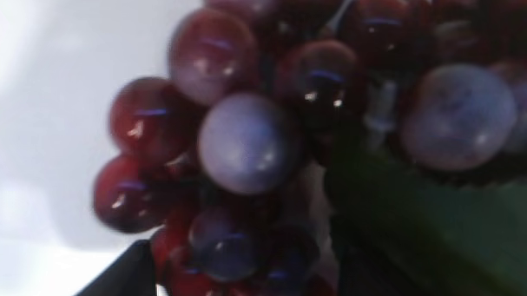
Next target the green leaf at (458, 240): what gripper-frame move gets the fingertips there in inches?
Right by 1.5 inches, then up by 1.1 inches, then back by 1.4 inches
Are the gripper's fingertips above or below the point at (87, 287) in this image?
Above
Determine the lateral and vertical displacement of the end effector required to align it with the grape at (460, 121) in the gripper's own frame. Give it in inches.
Right by 1.3 inches, then up by 2.0 inches
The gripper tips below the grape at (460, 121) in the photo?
Yes
